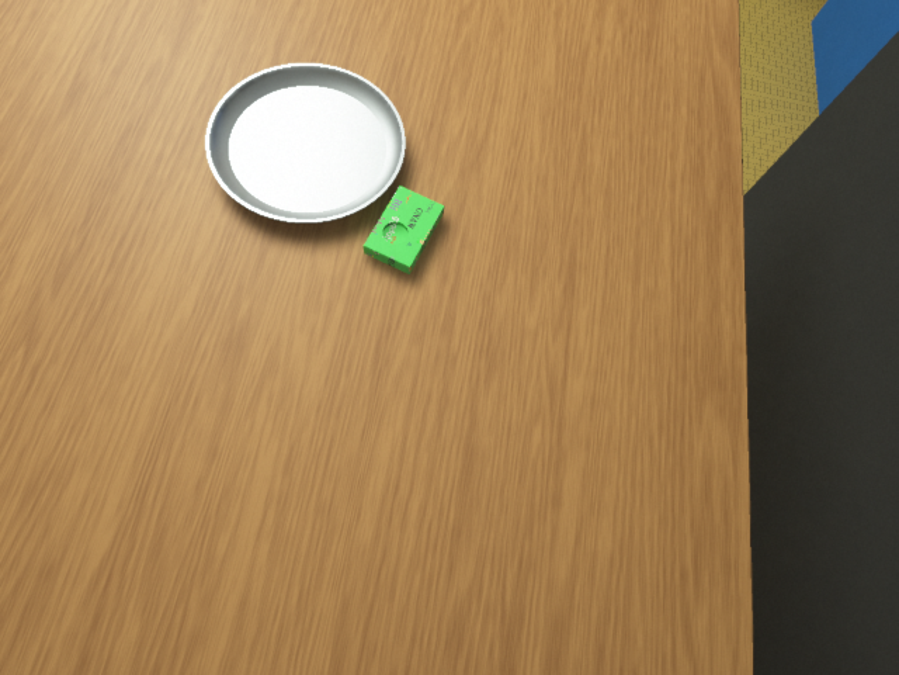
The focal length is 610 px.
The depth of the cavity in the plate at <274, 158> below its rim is 1.1 cm.
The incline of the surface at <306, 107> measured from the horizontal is 0°.
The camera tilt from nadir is 22°.
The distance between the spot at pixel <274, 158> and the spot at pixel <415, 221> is 13.8 cm.
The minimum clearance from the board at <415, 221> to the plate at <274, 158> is 0.7 cm.
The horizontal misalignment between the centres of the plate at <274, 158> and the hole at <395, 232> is 11.9 cm.
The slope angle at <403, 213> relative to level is 0°.
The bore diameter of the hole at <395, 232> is 2.1 cm.
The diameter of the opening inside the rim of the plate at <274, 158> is 16.4 cm.
